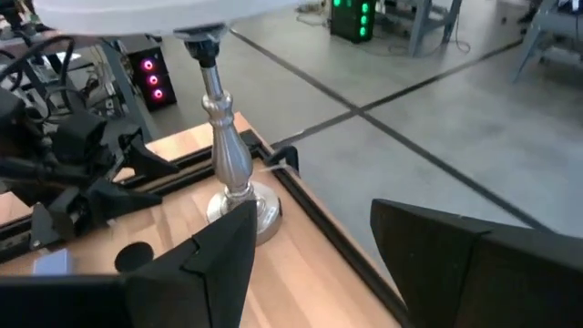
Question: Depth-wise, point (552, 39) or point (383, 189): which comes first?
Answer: Point (383, 189) is in front.

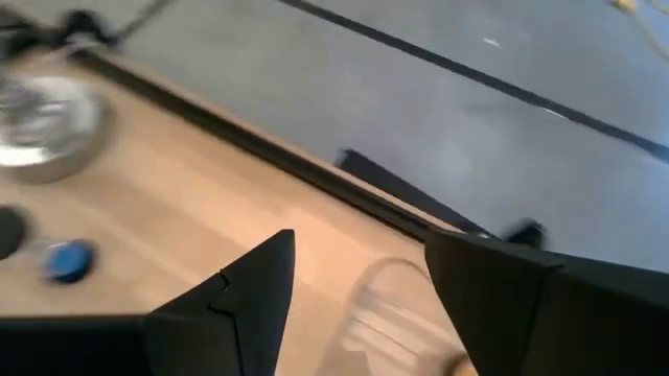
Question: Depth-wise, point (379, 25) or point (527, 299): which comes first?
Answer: Point (527, 299) is in front.

